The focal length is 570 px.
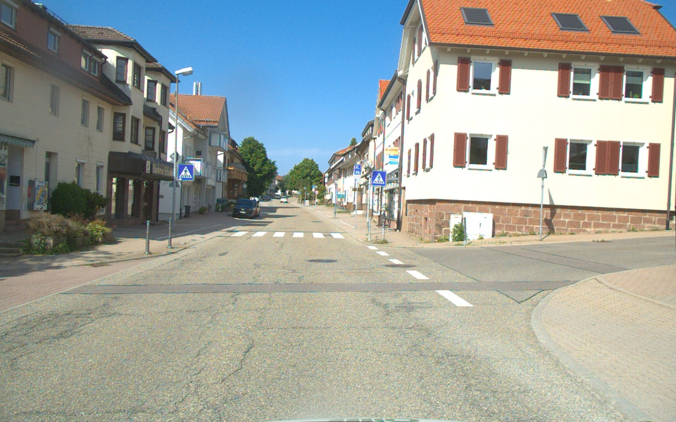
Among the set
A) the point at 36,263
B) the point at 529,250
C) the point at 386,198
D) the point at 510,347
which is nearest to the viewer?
the point at 510,347

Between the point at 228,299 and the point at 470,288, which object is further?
the point at 470,288

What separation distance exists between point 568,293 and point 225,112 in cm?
4825

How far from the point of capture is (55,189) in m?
22.8

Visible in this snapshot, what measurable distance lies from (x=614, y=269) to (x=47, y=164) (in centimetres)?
2037

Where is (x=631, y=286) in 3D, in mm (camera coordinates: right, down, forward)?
(5279, 1375, 10408)

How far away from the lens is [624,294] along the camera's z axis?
9.56 m

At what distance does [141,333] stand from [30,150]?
16.9m

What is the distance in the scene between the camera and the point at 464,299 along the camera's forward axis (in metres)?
9.03

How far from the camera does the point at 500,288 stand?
1038 cm

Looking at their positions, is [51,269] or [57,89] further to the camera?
[57,89]

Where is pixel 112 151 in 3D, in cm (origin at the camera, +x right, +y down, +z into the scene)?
(-1165, -273, 2872)

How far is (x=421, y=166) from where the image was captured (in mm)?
25869

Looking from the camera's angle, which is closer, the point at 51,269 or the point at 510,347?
the point at 510,347

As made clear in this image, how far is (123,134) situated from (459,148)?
17279 mm

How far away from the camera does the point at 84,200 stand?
23149mm

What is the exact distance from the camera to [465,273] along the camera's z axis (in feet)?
41.2

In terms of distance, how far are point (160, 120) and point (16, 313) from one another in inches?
1098

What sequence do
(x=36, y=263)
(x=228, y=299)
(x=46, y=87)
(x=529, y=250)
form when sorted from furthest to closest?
(x=46, y=87) → (x=529, y=250) → (x=36, y=263) → (x=228, y=299)

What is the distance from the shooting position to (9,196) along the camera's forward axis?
2013 centimetres

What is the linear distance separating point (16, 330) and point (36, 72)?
1681 centimetres

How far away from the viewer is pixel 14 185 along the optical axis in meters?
20.2

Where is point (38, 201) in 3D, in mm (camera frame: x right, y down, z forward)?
(-11102, -216, 20689)
